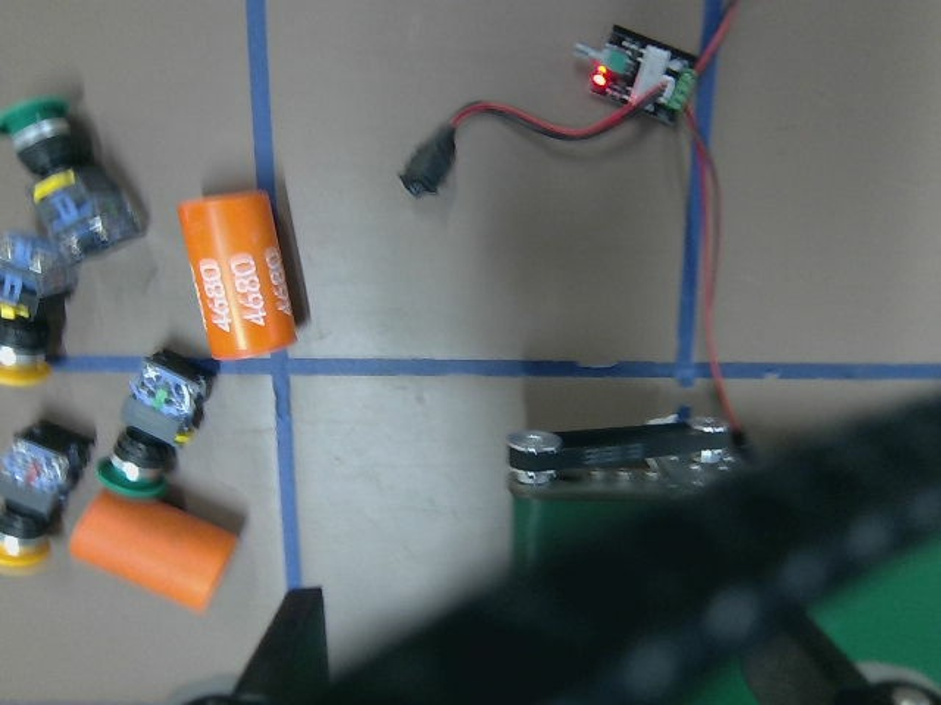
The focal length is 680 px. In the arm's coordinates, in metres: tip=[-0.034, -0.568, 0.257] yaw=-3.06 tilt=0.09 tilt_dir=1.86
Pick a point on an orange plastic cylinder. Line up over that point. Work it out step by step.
Orange plastic cylinder: at (230, 235)
Spot straight below the gripper: (489, 367)
Gap right in the image ≈ -0.134 m
Gap up in the image ≈ 0.082 m
Image right, in the arm's axes = (cos(yaw), sin(yaw)) = (cos(-3.06), sin(-3.06)) = (-0.997, -0.082)
Image up, in the arm's axes = (-sin(yaw), cos(yaw)) = (0.082, -0.997)
Move = gap right · image right + gap up · image up = -0.134 · (-0.997, -0.082) + 0.082 · (0.082, -0.997) = (0.140, -0.071) m
Goal = tip + move = (-0.034, -0.568) + (0.140, -0.071) = (0.106, -0.639) m
Distance to move = √(0.140² + (-0.071)²) = 0.157 m
Lined up before the move (within 0.02 m)? 0.157 ≥ 0.02, so no
